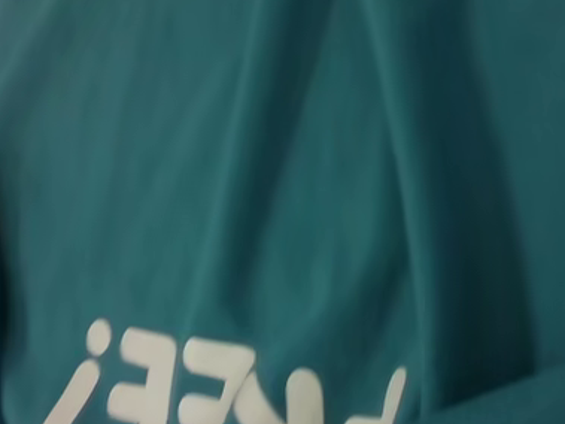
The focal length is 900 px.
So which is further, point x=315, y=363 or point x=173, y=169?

Point x=173, y=169 is more distant.

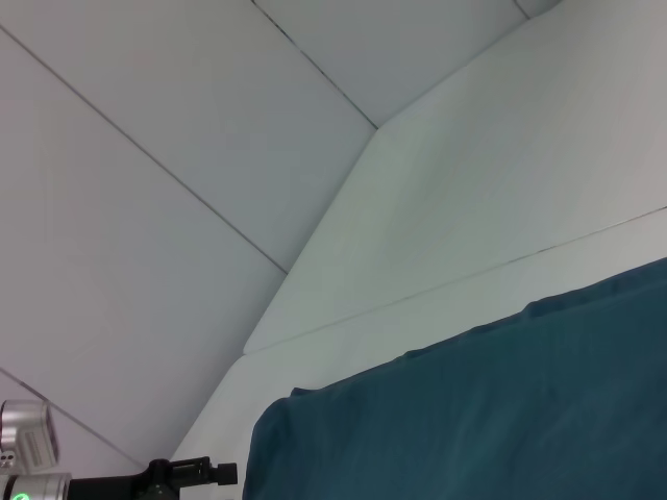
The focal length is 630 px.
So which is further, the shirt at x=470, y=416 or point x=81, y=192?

Point x=81, y=192 is more distant.

